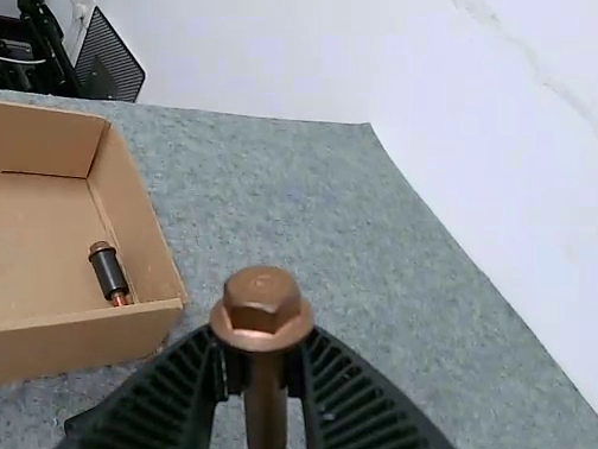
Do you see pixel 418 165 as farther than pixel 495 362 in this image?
Yes

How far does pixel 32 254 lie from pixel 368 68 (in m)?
0.592

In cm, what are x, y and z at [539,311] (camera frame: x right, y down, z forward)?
(28.9, 10.5, 66.0)

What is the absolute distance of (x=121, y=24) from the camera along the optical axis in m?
1.478

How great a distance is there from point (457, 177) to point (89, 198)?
1.566 feet

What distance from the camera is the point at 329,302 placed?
0.526 meters

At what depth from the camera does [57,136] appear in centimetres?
44.4

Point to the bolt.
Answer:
[260, 307]

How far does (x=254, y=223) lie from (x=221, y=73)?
26.04 inches

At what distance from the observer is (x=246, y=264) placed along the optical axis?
51.5 cm

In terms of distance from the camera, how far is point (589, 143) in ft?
2.017

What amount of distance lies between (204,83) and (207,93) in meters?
0.022

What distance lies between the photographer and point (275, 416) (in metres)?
0.123

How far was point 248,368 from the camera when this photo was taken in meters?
0.114

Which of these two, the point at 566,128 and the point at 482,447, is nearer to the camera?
the point at 482,447

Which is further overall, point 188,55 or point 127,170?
point 188,55

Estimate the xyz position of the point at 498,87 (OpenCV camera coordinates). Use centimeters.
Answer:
(25.0, -17.1, 69.2)

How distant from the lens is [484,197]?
27.87 inches
